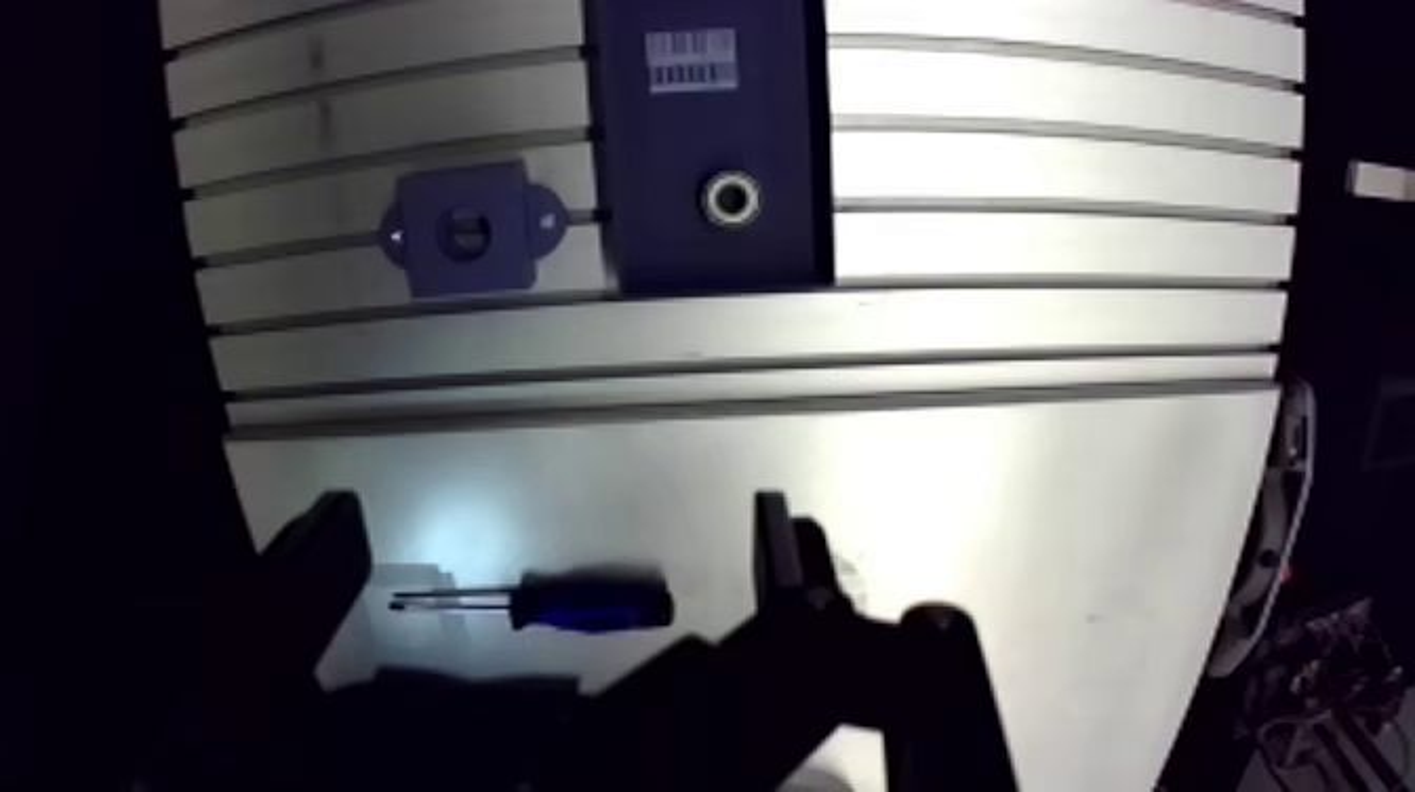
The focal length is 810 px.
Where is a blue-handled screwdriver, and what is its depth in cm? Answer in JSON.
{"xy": [561, 605], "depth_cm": 53.9}
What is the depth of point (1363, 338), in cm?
141.0
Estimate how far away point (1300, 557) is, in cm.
164.6
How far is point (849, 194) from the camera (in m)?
0.47
